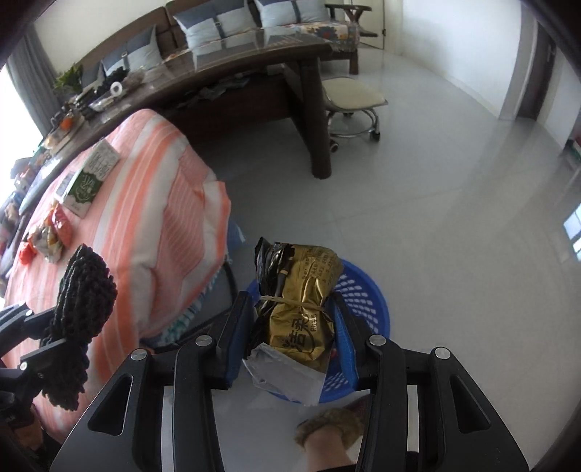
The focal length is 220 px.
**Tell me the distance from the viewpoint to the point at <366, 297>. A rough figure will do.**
367 mm

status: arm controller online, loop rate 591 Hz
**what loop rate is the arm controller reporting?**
The arm controller is reporting a loop rate of 591 Hz.

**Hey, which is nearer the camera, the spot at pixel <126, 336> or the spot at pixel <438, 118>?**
the spot at pixel <126, 336>

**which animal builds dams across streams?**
Beavers build dams across streams.

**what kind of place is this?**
Indoor room with a grey floor

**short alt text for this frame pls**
Gripper holding a shiny package

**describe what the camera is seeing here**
A black two-fingered gripper holds a shiny dark-and-gold package above a round blue object on a grey floor, next to a table with a striped cloth.

